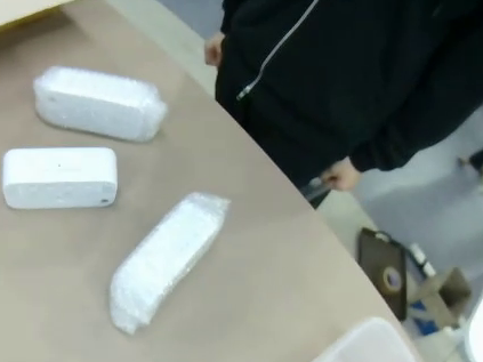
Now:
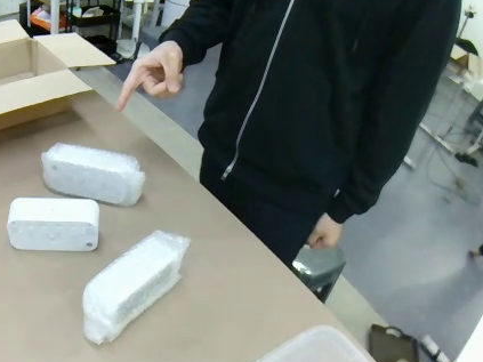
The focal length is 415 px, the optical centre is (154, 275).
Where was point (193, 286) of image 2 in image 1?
[226, 246]
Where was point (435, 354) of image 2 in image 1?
[422, 263]
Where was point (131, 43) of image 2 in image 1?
out of view
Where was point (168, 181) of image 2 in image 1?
[186, 105]
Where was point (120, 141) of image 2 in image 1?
[124, 51]
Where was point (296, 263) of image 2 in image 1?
hidden
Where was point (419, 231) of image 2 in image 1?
hidden
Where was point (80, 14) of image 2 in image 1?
out of view
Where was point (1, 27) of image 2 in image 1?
out of view
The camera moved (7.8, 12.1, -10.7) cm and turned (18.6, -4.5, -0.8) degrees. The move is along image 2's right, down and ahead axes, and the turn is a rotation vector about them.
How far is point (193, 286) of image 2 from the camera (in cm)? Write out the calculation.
Match in image 1: (226, 246)
Lens distortion: small
Corrected for the turn = (226, 246) rotated by (-18.6, 4.5, 0.8) degrees = (263, 385)
Disparity in y = 385 - 286 = 99 px
Pixels from centre = 385 - 275 = 110 px
Depth = (focal length * move down - pixels from centre * move ahead) / disparity = (415 * 12.1 - 110 * (-10.7)) / 99 = (5021.5 - (-1177)) / 99 = 6198.5 / 99 = 62.6 cm
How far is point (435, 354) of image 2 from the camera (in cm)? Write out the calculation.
Match in image 1: (422, 263)
Lens distortion: too large to triangulate
Depth by eye ~ 167.2 cm
